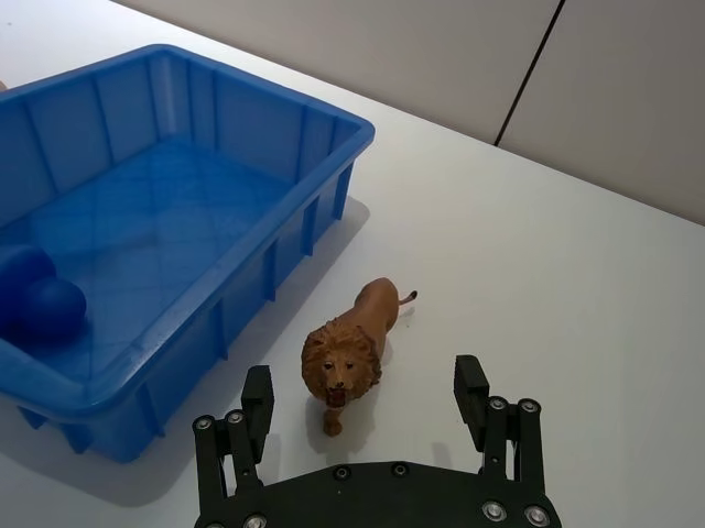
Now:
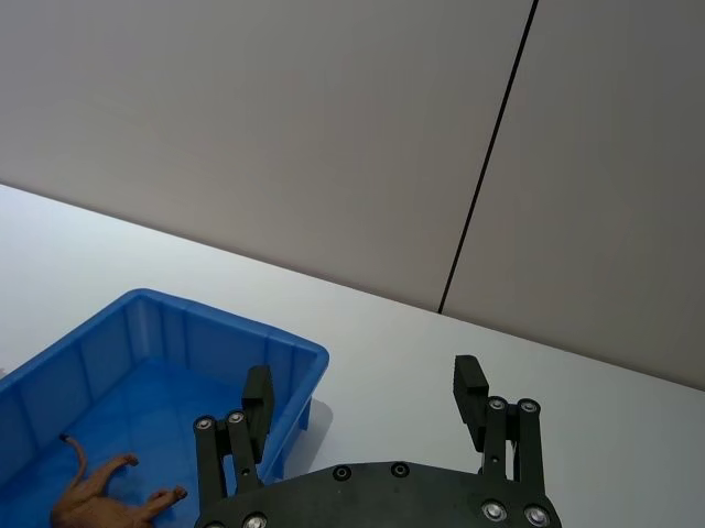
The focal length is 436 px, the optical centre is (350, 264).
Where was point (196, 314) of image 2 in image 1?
[227, 74]
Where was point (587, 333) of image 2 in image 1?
[664, 180]
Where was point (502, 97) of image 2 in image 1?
out of view
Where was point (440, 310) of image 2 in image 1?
[496, 142]
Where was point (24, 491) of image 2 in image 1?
[43, 225]
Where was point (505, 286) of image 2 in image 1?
[578, 116]
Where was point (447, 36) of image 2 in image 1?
out of view
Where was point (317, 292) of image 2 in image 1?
[361, 108]
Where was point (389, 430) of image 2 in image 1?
[430, 235]
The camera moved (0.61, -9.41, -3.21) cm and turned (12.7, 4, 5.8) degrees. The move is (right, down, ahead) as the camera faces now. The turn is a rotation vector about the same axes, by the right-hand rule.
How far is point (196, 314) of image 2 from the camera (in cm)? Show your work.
Match in image 1: (227, 74)
Lens distortion: small
Without the rotation = (227, 74) rotated by (-12.7, -4, -5.8) degrees = (189, 191)
Shift in y = 191 - 314 = -123 px
Pixels from centre = 191 - 264 = -73 px
Depth = (focal length × move down - pixels from centre × move ahead) / shift = (436 × (-9.41) - (-73) × (-3.21)) / (-123) = (-4102.76 - 234.33) / (-123) = -4337.09 / (-123) = 35.3 cm
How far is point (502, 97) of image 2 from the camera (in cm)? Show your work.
Match in image 1: out of view, so can't triangulate
Depth ≈ 41.0 cm
